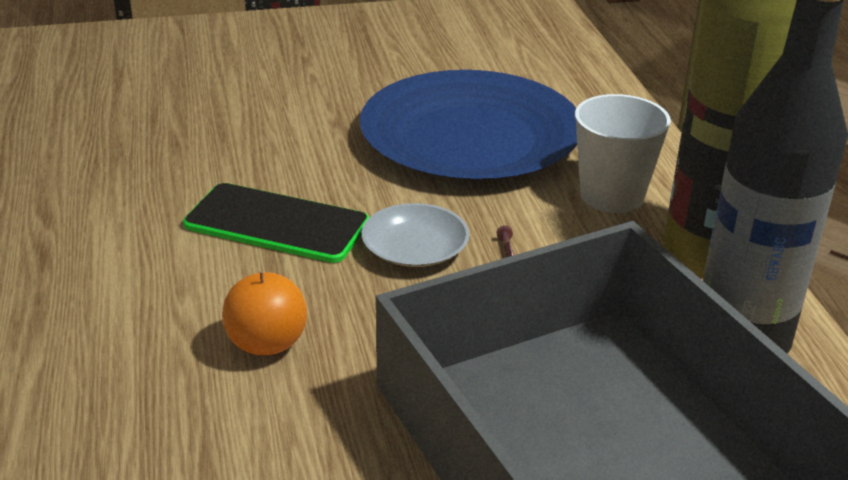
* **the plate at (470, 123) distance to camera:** 115 centimeters
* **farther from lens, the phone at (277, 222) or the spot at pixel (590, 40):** the spot at pixel (590, 40)
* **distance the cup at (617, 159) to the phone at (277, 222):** 30 centimeters
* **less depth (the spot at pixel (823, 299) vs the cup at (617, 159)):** the cup at (617, 159)
